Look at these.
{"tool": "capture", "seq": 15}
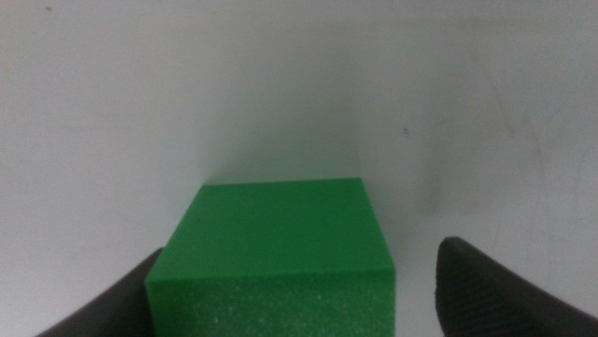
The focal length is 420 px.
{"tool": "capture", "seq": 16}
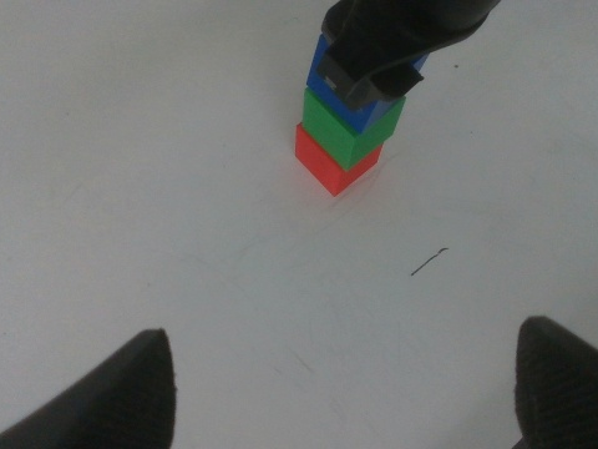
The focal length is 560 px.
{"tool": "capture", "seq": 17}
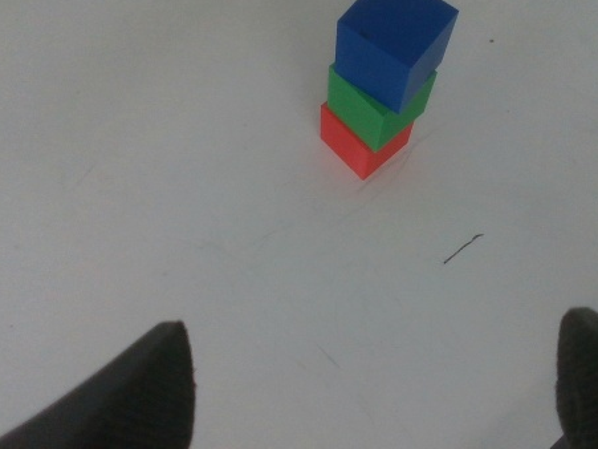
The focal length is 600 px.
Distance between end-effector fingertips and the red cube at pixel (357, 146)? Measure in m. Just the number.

0.295

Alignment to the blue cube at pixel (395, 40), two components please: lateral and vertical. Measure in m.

right 0.016 and up 0.035

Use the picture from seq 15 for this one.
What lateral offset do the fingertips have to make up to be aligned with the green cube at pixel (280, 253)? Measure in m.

left 0.009

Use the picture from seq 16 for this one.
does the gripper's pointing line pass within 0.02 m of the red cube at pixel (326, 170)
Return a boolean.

false

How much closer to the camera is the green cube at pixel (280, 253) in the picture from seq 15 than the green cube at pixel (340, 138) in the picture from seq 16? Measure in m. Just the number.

0.276

